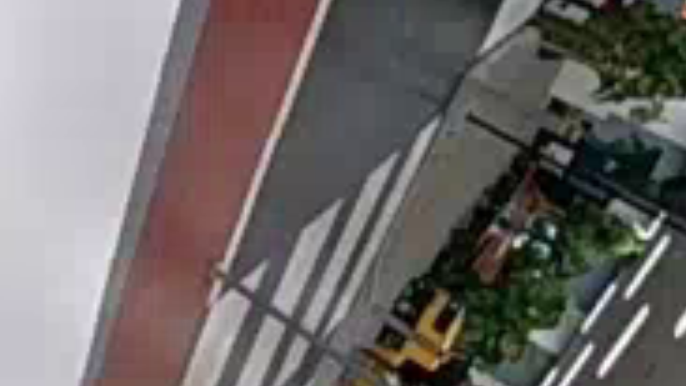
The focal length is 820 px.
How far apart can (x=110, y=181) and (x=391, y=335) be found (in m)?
9.42

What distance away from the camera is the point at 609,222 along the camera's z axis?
554.27 inches

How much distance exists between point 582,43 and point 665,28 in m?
1.09

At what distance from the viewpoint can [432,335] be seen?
933.7 cm

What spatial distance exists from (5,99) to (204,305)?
3.53 m

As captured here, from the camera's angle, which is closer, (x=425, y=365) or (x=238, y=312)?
(x=238, y=312)

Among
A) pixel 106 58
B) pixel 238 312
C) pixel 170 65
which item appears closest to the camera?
pixel 106 58

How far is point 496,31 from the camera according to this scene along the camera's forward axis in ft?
23.75

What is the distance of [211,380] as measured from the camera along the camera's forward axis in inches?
186.40

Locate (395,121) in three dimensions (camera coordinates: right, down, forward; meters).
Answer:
(0.321, -0.481, 5.532)

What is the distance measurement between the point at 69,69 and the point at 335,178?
4422 millimetres

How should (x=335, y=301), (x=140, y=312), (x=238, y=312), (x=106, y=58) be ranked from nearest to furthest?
(x=106, y=58)
(x=140, y=312)
(x=238, y=312)
(x=335, y=301)

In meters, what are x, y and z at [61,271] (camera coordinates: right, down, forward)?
(-0.207, 0.059, 0.582)

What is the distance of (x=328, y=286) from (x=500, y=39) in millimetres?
2885

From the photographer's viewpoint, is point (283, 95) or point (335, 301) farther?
point (335, 301)

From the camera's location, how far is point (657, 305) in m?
10.87

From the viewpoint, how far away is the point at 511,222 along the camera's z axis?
1354.3cm

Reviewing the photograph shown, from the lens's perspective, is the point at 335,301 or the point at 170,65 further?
the point at 335,301

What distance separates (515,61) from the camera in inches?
337.14

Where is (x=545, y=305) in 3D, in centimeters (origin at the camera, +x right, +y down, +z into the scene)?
(261.3, 146.4, 1184.9)

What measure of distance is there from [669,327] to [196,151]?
8.01 m

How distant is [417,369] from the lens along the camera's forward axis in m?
10.31

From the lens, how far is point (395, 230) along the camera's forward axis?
25.198ft
